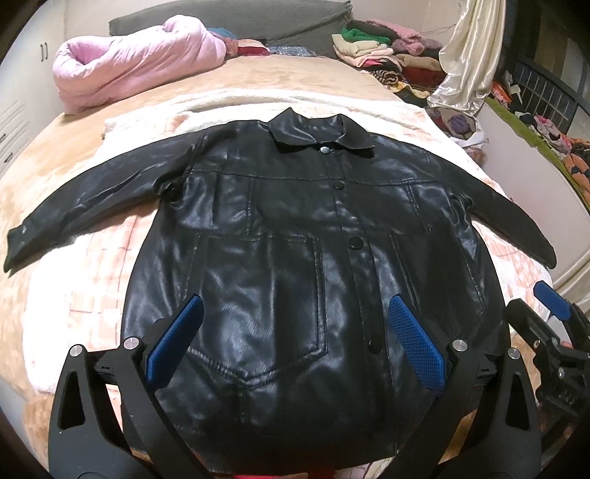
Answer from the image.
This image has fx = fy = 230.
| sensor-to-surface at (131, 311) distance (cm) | 16 |
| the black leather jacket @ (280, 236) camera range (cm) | 24 |
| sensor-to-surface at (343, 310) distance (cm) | 20 |
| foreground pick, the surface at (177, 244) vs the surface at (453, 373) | surface at (453, 373) |
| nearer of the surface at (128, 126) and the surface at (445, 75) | surface at (128, 126) |
